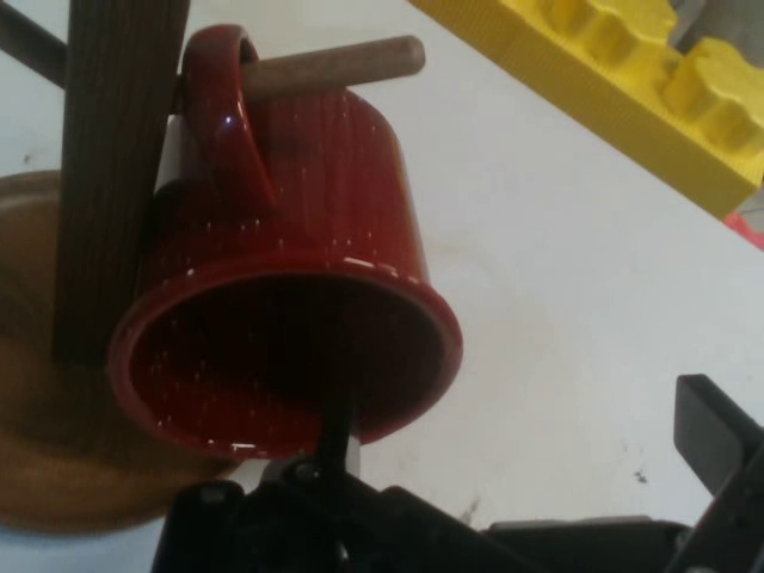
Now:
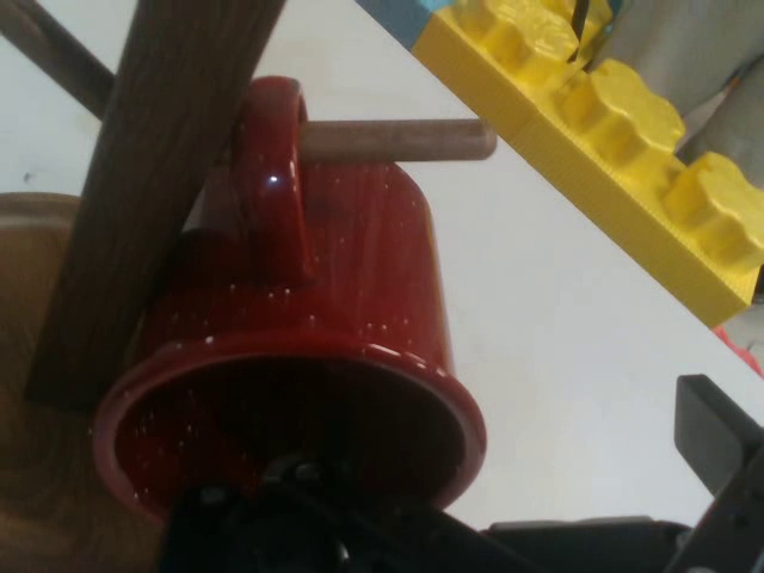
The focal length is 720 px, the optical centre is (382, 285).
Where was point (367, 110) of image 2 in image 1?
hidden
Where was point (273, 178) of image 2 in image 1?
[225, 120]
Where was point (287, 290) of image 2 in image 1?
[256, 221]
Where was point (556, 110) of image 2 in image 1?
[544, 17]
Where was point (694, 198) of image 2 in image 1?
[693, 88]
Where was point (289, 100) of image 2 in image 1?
[230, 45]
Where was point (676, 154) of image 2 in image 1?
[673, 46]
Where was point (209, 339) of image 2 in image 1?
[190, 271]
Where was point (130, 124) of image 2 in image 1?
[88, 89]
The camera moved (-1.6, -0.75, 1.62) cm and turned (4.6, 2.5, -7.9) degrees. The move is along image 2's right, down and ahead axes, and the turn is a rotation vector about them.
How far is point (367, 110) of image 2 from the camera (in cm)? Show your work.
Match in image 1: hidden, so can't triangulate
Depth ≈ 43.0 cm
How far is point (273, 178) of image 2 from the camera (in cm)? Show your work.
Match in image 1: (225, 120)
Lens distortion: small
Without the rotation = (225, 120) rotated by (-4.6, -2.5, 7.9) degrees = (215, 156)
Parallax in x = 215 - 273 = -58 px
Pixels from centre = 215 - 382 = -167 px
Depth = (focal length × move right - pixels from centre × move ahead) / parallax = (720 × (-1.6) - (-167) × 1.62) / (-58) = (-1152 - (-270.54)) / (-58) = -881.46 / (-58) = 15.2 cm
